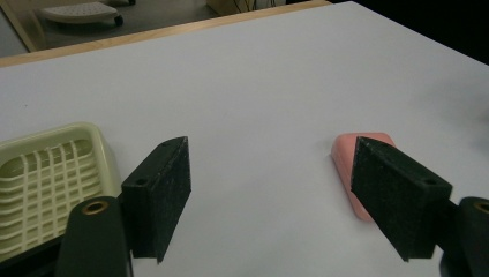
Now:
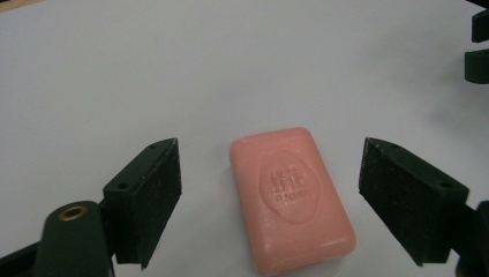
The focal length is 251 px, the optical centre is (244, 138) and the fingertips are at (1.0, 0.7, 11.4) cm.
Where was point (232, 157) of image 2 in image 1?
[336, 146]
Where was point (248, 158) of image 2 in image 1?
[350, 146]
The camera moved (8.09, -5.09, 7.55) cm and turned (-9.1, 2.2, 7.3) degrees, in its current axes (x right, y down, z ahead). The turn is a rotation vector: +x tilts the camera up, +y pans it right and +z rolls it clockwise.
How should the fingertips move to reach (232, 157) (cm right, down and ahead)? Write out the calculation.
In image 1: (336, 146)
Lens distortion: small
With the camera's turn undone = (336, 146) rotated by (9.1, -2.2, -7.3) degrees = (324, 95)
Disparity in x = 324 - 232 = 92 px
Pixels from centre = 324 - 244 = 80 px
Depth = (focal length * move right - pixels from centre * move ahead) / disparity = (251 * 8.09 - 80 * 7.55) / 92 = (2030.59 - 604) / 92 = 1426.59 / 92 = 15.5 cm
Right of the camera = (x - centre x) * depth / focal length = (232 - 244) * 15.5 / 251 = -0.7 cm
Down from the camera = (y - centre y) * depth / focal length = (157 - 138) * 15.5 / 251 = 1.2 cm
Offset = (right, down, depth) - fingertips = (-0.7, 1.2, 15.5) - (1.0, 0.7, 11.4) = (-1.7, 0.5, 4.1) cm
Between the fingers? no
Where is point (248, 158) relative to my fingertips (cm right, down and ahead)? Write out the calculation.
In image 1: (350, 146)
Lens distortion: small
With the camera's turn undone = (350, 146) rotated by (9.1, -2.2, -7.3) degrees = (338, 93)
Disparity in x = 338 - 248 = 90 px
Pixels from centre = 338 - 244 = 94 px
Depth = (focal length * move right - pixels from centre * move ahead) / disparity = (251 * 8.09 - 94 * 7.55) / 90 = (2030.59 - 709.7) / 90 = 1320.89 / 90 = 14.7 cm
Right of the camera = (x - centre x) * depth / focal length = (248 - 244) * 14.7 / 251 = 0.2 cm
Down from the camera = (y - centre y) * depth / focal length = (158 - 138) * 14.7 / 251 = 1.2 cm
Offset = (right, down, depth) - fingertips = (0.2, 1.2, 14.7) - (1.0, 0.7, 11.4) = (-0.8, 0.5, 3.3) cm
Between the fingers? no
